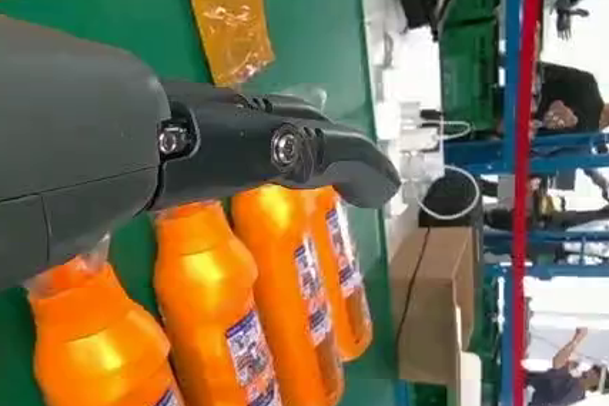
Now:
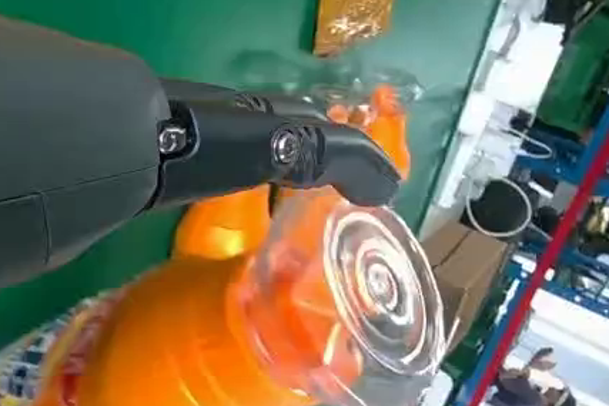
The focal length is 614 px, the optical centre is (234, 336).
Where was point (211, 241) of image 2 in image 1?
[184, 271]
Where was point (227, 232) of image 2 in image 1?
[195, 258]
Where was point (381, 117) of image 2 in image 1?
hidden
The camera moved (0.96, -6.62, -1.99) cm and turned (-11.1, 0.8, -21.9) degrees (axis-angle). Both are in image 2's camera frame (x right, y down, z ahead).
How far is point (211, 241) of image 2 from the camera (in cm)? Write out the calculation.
Same point in image 1: (184, 271)
Lens distortion: small
Without the rotation = (184, 271) rotated by (11.1, -0.8, 21.9) degrees = (225, 133)
Disparity in y = 133 - 241 = -108 px
Pixels from centre = 133 - 336 = -203 px
Depth = (focal length * move down - pixels from centre * move ahead) / disparity = (614 * (-6.62) - (-203) * (-1.99)) / (-108) = (-4064.68 - 403.97) / (-108) = -4468.65 / (-108) = 41.4 cm
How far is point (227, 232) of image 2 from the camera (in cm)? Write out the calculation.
Same point in image 1: (195, 258)
Lens distortion: small
Without the rotation = (195, 258) rotated by (11.1, -0.8, 21.9) degrees = (241, 124)
Disparity in y = 124 - 232 = -108 px
Pixels from centre = 124 - 336 = -212 px
Depth = (focal length * move down - pixels from centre * move ahead) / disparity = (614 * (-6.62) - (-212) * (-1.99)) / (-108) = (-4064.68 - 421.88) / (-108) = -4486.56 / (-108) = 41.5 cm
